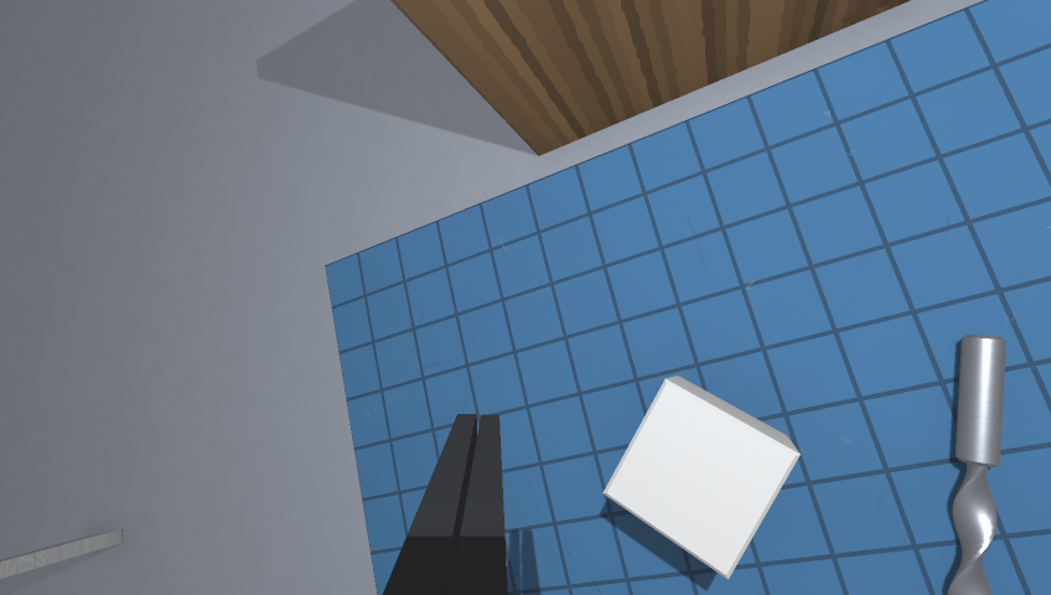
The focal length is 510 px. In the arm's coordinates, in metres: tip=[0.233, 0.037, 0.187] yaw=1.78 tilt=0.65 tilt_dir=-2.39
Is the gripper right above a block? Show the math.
Block: at (702, 472)
Going straight down, the gripper lands at: (623, 392)
Error right in the image ≈ 0.039 m
Error up in the image ≈ -0.025 m
Image right, in the arm's axes = (cos(yaw), sin(yaw)) = (cos(1.78), sin(1.78)) = (-0.208, 0.978)
Image up, in the arm's axes = (-sin(yaw), cos(yaw)) = (-0.978, -0.208)
Move = error right × image right + error up × image up = 0.039 × (-0.208, 0.978) + (-0.025) × (-0.978, -0.208) = (0.016, 0.043) m
Goal = tip + move = (0.233, 0.037) + (0.016, 0.043) = (0.249, 0.080) m
Length of the move = √(0.016² + 0.043²) = 0.046 m
Lined up (within 0.02 m)? 0.046 ≥ 0.02, so no
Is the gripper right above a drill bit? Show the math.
Drill bit: at (978, 455)
Going straight down, the gripper lands at: (623, 392)
Error right in the image ≈ 0.132 m
Error up in the image ≈ -0.017 m
Image right, in the arm's axes = (cos(yaw), sin(yaw)) = (cos(1.78), sin(1.78)) = (-0.208, 0.978)
Image up, in the arm's axes = (-sin(yaw), cos(yaw)) = (-0.978, -0.208)
Move = error right × image right + error up × image up = 0.132 × (-0.208, 0.978) + (-0.017) × (-0.978, -0.208) = (-0.011, 0.133) m
Goal = tip + move = (0.233, 0.037) + (-0.011, 0.133) = (0.222, 0.170) m
Length of the move = √((-0.011)² + 0.133²) = 0.133 m
Lined up (within 0.02 m)? 0.133 ≥ 0.02, so no
